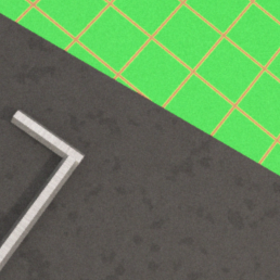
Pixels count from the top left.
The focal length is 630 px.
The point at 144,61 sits 10.4 in from the camera.
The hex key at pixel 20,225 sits 9.1 in from the camera.
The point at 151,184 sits 9.9 in from the camera.
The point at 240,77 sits 10.7 in from the camera.
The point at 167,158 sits 10.0 in from the camera.
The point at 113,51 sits 10.4 in from the camera.
